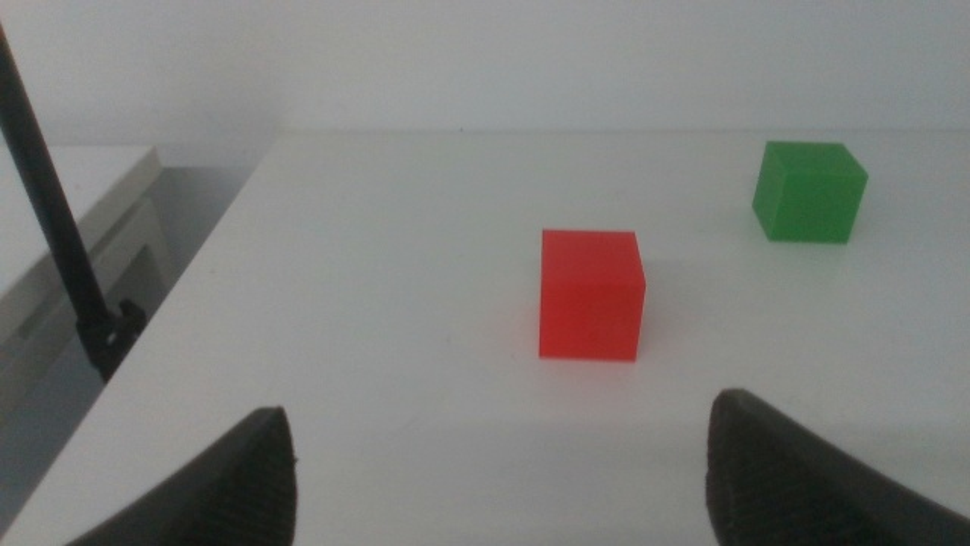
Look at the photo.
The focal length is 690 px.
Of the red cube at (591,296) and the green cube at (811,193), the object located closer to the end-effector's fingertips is the red cube.
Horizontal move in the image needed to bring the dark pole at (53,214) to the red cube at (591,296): right.
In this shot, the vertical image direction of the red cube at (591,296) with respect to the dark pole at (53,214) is down.
